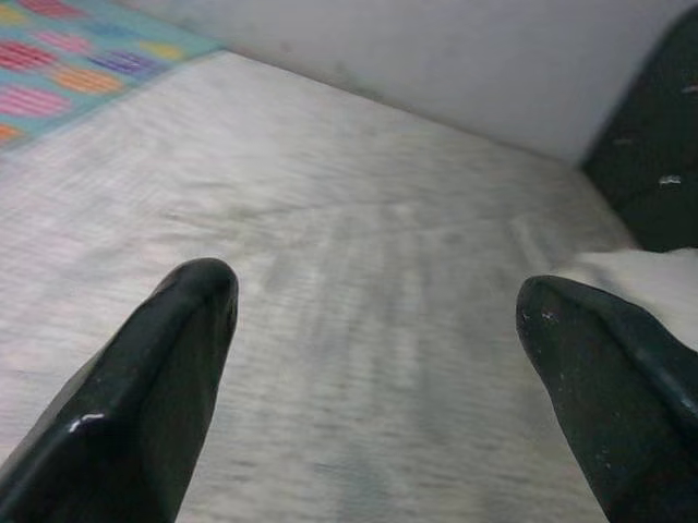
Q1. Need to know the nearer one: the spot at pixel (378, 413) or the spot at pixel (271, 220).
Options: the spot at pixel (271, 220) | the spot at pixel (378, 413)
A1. the spot at pixel (378, 413)

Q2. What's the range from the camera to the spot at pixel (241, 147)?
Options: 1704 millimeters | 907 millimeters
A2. 907 millimeters

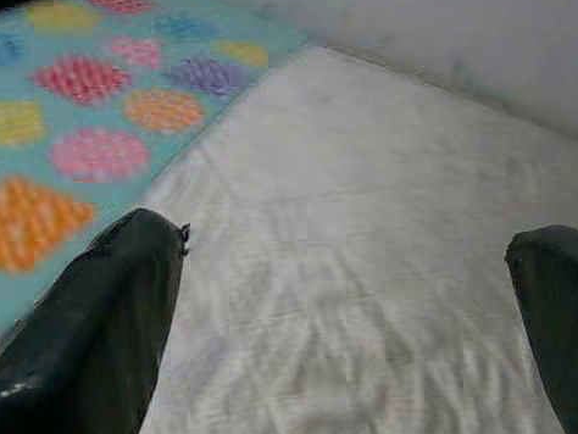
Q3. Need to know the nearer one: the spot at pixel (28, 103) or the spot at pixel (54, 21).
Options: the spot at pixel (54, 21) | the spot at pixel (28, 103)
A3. the spot at pixel (28, 103)

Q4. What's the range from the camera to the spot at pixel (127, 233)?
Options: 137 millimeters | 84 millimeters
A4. 84 millimeters

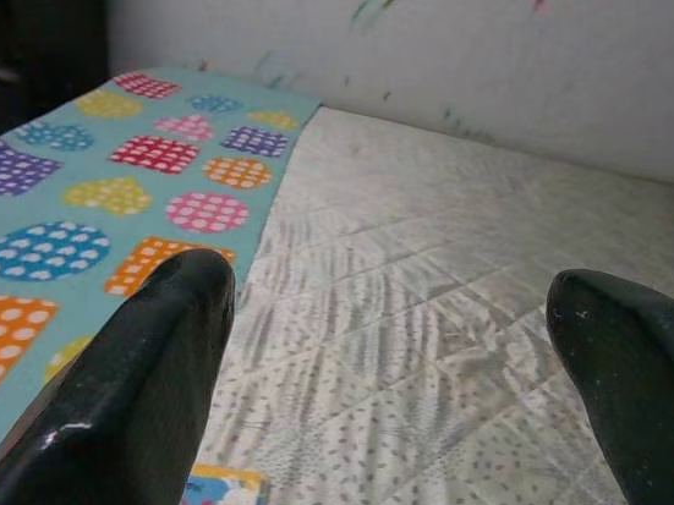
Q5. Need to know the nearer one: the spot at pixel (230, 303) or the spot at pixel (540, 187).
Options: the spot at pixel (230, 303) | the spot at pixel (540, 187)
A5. the spot at pixel (230, 303)

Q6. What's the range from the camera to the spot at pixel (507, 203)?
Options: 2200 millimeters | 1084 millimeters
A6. 1084 millimeters

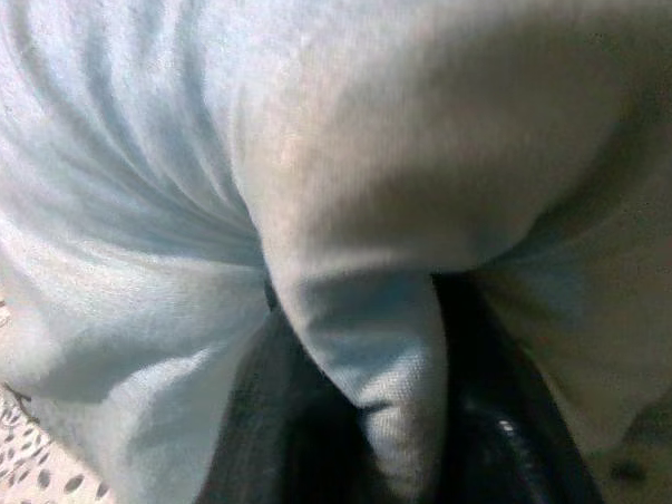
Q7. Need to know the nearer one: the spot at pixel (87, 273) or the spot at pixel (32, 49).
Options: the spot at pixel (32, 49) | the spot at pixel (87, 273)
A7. the spot at pixel (32, 49)

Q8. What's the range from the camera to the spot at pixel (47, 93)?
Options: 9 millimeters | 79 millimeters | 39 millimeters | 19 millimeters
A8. 79 millimeters

